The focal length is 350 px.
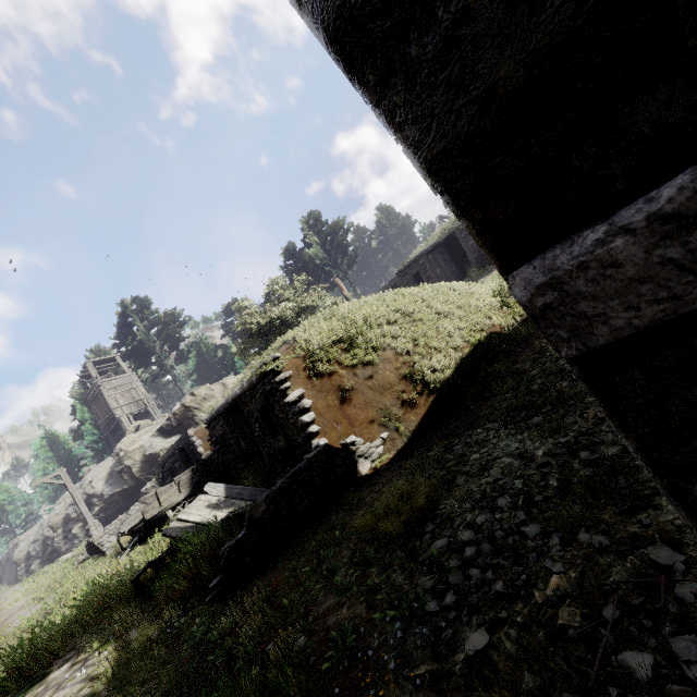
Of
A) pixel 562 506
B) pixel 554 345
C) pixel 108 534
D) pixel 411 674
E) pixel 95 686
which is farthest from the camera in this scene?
pixel 108 534

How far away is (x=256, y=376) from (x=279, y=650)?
5.62 m

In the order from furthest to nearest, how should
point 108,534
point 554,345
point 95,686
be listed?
point 108,534 > point 95,686 > point 554,345

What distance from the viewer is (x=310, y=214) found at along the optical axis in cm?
3891

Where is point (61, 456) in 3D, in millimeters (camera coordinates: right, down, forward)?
(-36257, 13691, 44031)

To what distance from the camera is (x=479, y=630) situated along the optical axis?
2504mm

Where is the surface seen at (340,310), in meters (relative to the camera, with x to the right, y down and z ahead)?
(-0.22, -1.02, 9.42)

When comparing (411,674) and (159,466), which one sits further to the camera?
(159,466)

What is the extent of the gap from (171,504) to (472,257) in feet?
58.3

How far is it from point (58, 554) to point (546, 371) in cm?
3897

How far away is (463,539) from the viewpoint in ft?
11.3

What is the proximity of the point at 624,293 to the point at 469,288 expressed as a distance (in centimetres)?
1082

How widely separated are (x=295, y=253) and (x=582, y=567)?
38595 mm

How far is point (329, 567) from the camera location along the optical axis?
4.34 m

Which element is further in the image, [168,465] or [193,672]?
[168,465]

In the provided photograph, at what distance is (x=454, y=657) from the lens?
8.01 feet

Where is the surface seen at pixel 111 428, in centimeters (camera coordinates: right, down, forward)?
(-2106, 712, 3098)

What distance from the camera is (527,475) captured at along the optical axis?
12.8 feet

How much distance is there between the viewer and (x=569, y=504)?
3.17 meters

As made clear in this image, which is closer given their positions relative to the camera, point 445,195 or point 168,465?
point 445,195

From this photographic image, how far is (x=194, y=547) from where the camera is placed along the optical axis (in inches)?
252

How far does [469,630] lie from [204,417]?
24524mm

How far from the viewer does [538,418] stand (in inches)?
195
